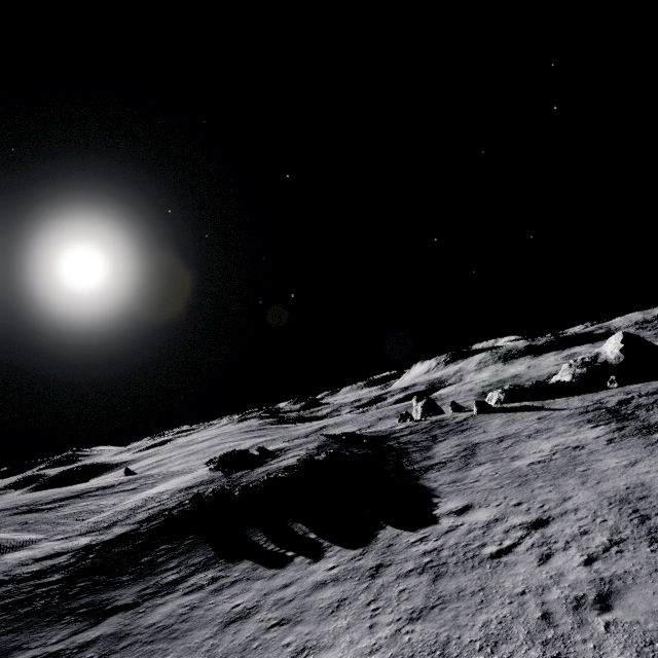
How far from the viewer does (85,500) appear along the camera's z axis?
28391 millimetres

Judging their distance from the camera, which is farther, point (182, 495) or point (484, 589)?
point (182, 495)

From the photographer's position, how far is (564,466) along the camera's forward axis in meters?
15.9

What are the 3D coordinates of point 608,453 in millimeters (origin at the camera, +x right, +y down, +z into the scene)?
(13655, 6111, 16094)

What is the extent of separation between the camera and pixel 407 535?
42.5ft

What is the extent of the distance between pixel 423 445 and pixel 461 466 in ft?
19.6

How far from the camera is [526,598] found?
8.17 m

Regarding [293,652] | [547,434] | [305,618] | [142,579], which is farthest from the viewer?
[547,434]

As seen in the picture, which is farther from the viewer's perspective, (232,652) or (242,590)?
(242,590)

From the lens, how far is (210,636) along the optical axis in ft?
31.6

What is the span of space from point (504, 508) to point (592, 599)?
571 centimetres

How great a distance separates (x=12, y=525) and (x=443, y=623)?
30234mm

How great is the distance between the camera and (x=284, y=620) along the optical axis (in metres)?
9.62

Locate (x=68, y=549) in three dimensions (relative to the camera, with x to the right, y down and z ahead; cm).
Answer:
(-1467, 1241, 1852)

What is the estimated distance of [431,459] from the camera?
21875 mm

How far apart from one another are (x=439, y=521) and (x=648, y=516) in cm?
662

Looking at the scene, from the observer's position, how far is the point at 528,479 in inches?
605

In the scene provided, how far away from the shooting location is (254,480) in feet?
73.0

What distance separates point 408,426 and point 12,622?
29647 millimetres

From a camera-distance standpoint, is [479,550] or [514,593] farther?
[479,550]

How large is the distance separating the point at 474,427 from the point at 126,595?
2483 cm

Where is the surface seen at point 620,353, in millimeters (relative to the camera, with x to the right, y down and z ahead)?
(34552, 2864, 39000)

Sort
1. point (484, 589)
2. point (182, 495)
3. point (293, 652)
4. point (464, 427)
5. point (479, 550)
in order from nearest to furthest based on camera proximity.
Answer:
point (293, 652) → point (484, 589) → point (479, 550) → point (182, 495) → point (464, 427)
